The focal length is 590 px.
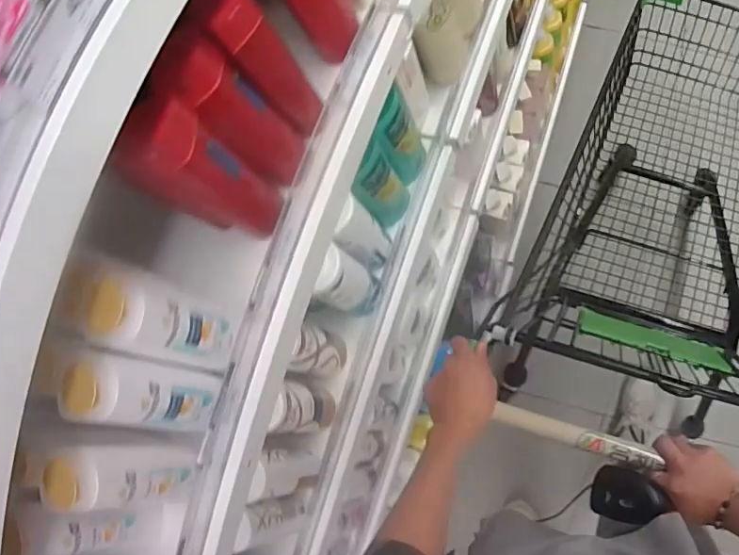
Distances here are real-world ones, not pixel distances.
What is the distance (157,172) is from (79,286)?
3.74 inches

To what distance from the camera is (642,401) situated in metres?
1.35

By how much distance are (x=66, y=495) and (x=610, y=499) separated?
1.806 feet

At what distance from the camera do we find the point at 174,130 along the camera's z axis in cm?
37.3

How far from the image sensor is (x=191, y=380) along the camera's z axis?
439 mm

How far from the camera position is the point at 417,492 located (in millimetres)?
541

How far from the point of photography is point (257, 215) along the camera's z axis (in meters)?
0.51

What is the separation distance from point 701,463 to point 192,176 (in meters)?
0.59

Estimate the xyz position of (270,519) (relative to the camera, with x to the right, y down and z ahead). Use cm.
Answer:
(-13.2, 30.3, 68.6)

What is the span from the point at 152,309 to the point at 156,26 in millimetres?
190

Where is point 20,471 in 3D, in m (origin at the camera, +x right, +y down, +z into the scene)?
(-0.250, 0.137, 0.342)

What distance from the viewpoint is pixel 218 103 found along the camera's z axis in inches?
16.22

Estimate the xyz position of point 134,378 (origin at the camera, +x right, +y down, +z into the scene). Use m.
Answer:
(-0.164, 0.071, 0.376)

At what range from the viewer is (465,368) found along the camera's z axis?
655mm

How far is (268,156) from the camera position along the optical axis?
488 mm

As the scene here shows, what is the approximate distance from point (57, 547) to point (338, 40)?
51.5 centimetres

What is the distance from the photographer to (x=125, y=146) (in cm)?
37.0
